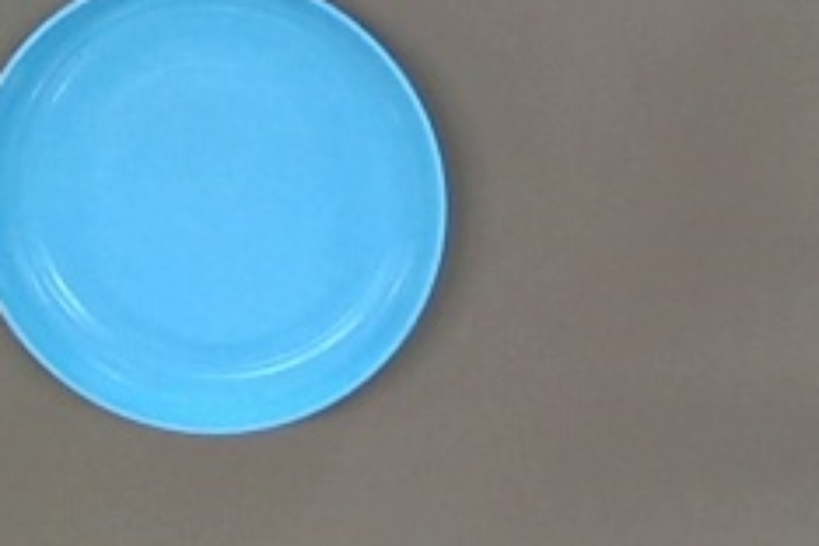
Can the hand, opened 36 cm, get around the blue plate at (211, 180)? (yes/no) yes
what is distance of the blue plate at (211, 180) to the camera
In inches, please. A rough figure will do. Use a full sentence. The distance from the camera to the blue plate at (211, 180) is 23 in.
